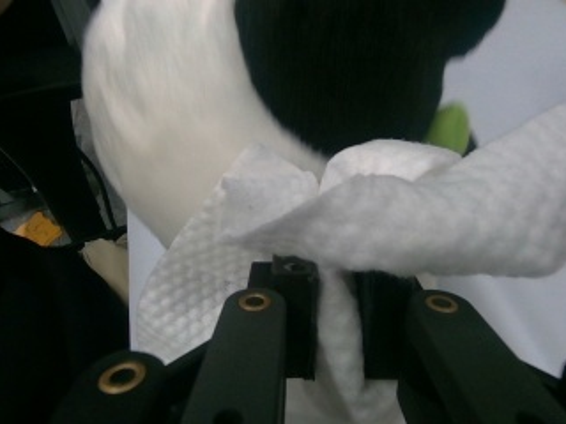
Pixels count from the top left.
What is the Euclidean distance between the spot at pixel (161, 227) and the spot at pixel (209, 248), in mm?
Around 40 millimeters.

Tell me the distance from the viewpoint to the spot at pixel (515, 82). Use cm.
It's 36.3 centimeters away.

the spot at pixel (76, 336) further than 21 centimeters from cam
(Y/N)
Y.

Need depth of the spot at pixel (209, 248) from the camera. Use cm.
Depth: 10.0 centimeters.

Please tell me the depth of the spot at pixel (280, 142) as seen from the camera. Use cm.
Around 9.7 centimeters.

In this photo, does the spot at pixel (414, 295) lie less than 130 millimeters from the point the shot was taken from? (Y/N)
Y.

